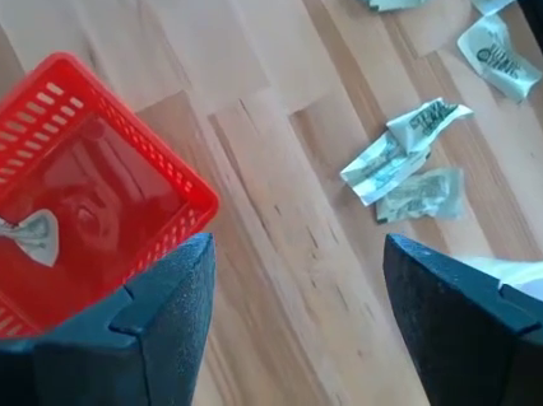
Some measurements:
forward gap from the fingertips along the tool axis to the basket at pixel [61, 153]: 148mm
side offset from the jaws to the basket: left 138mm
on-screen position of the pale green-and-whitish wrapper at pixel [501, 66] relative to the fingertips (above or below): above
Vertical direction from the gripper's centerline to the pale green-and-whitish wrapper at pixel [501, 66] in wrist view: up
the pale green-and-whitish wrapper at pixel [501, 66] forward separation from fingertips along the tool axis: 198mm
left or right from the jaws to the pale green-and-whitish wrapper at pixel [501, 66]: right
